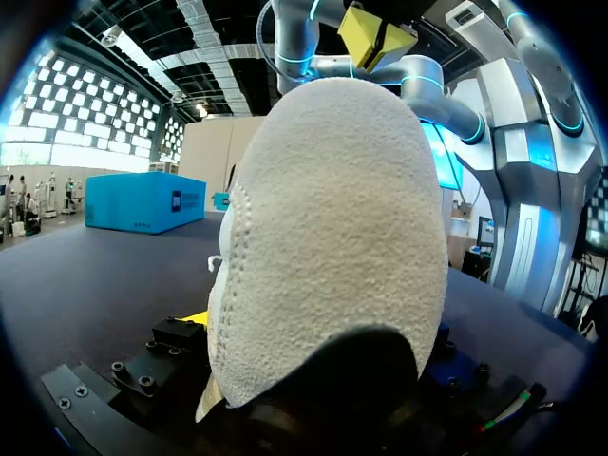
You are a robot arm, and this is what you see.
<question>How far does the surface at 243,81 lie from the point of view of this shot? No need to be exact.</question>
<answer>around 155 in</answer>
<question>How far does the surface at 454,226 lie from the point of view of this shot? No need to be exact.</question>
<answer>around 94 in</answer>
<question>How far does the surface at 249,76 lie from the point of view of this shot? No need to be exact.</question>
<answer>around 151 in</answer>
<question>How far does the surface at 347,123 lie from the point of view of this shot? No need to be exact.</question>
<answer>around 2 in</answer>
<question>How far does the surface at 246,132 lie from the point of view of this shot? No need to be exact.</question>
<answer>around 87 in</answer>
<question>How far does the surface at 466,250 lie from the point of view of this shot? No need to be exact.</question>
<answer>around 78 in</answer>
